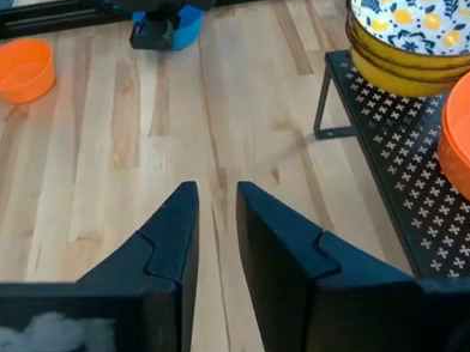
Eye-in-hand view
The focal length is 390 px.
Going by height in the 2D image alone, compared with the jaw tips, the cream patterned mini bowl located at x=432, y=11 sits higher.
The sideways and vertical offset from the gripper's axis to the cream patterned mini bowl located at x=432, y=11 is 21.3cm to the right and 4.0cm up.
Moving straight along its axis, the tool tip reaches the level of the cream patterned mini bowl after 27.8cm.
